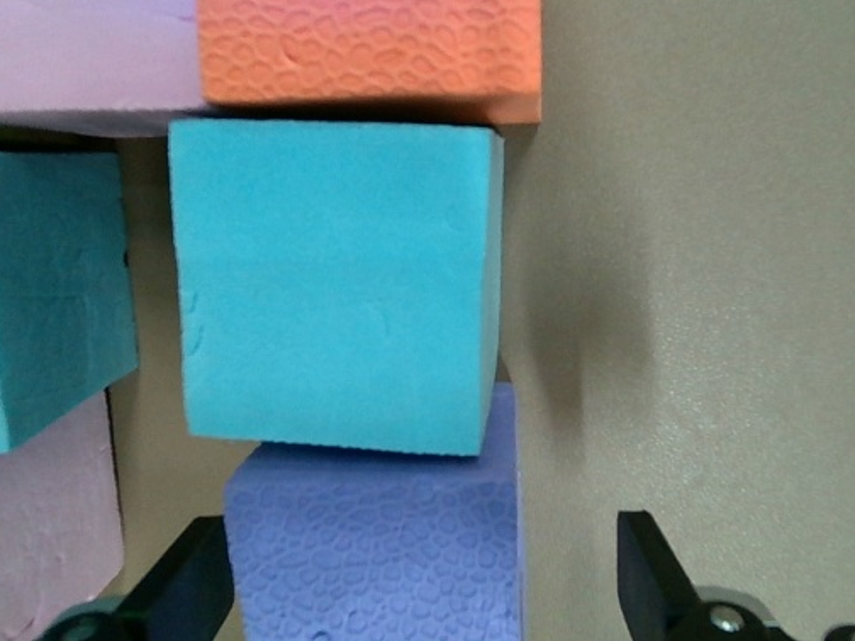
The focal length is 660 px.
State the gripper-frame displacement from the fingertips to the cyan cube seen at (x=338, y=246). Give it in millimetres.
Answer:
13 mm left, then 71 mm up, then 39 mm back
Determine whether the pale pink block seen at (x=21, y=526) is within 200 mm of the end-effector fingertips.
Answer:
Yep
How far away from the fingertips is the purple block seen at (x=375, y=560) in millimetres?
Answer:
Around 39 mm
